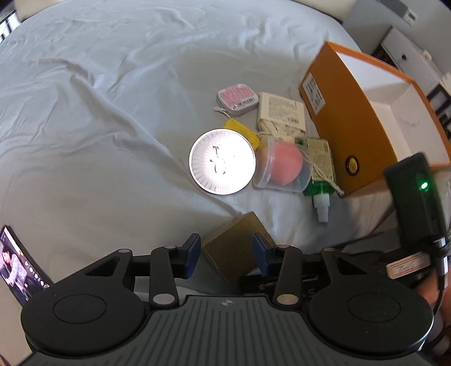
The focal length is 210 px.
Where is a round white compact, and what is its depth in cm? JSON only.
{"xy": [222, 162], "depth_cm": 23.4}
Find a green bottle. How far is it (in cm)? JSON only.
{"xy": [323, 167], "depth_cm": 26.3}
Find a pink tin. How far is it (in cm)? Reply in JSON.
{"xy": [236, 98], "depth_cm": 29.3}
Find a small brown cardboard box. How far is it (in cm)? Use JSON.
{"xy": [233, 250], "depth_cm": 18.3}
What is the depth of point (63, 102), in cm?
26.9
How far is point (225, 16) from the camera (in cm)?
43.1
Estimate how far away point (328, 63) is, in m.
0.242
